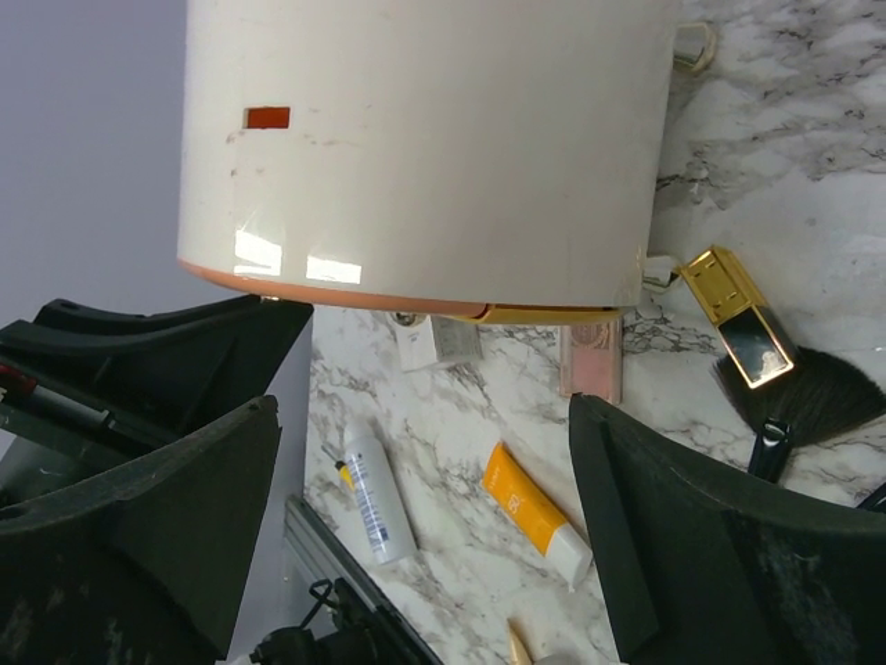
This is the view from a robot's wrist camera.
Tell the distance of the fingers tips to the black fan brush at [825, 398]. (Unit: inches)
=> 9 inches.
